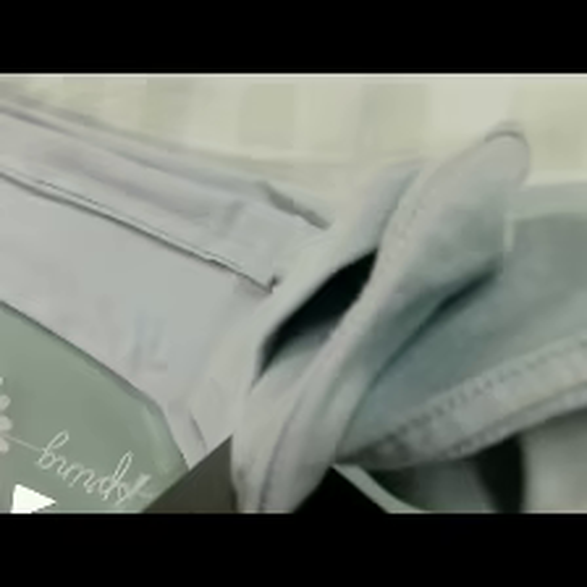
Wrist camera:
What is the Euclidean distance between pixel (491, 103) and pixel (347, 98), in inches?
Estimated: 3 inches.
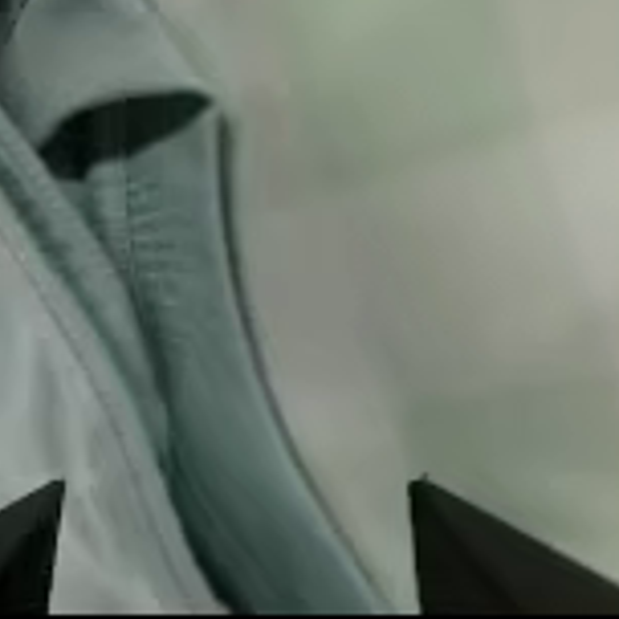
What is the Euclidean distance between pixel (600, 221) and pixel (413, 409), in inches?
Estimated: 2 inches.
